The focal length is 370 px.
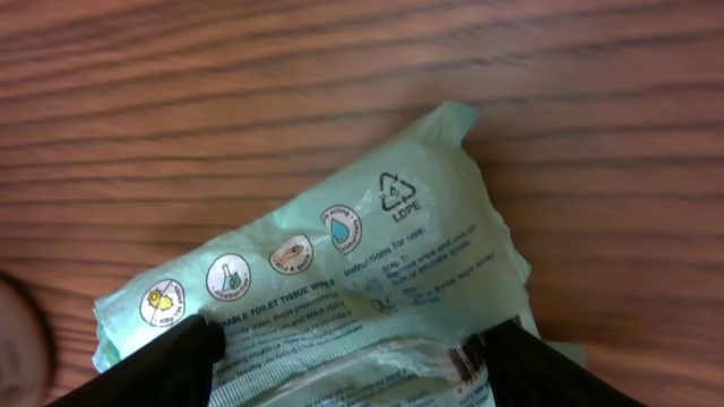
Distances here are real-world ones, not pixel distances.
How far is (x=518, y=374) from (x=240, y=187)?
93 mm

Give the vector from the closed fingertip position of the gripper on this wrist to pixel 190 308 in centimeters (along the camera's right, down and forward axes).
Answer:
(-4.4, -0.7, 0.1)

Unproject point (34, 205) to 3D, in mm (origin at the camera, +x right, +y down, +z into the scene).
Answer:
(-123, 1, 138)

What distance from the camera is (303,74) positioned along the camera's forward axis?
110 mm

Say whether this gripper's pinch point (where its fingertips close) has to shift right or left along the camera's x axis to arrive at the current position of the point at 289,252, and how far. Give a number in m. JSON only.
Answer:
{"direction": "left", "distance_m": 0.017}

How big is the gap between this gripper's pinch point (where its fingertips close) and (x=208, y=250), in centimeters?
4.6

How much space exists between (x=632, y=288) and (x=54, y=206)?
0.193 meters

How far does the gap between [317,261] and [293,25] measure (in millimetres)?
70

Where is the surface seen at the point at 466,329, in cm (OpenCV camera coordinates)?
(2.6, 3.1, 8.8)

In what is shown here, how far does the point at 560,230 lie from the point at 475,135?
0.115ft

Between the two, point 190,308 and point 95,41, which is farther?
point 95,41

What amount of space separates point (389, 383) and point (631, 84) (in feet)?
0.318

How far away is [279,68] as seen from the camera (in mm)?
111

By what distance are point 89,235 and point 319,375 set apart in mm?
104

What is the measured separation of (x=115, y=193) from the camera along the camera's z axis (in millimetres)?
129

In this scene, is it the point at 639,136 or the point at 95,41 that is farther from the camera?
the point at 95,41

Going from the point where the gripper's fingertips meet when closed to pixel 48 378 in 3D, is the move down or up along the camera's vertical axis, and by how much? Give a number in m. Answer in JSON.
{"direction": "down", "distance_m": 0.035}

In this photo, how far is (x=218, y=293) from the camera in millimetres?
94

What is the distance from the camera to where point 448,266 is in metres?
0.085

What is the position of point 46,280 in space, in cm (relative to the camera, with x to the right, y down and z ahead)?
(-12.1, 3.1, 14.1)

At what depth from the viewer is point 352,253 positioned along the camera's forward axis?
0.288 ft

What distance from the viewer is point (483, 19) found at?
0.098 metres

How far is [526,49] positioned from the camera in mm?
96

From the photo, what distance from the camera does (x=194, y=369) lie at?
78mm

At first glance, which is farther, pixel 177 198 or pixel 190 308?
pixel 177 198
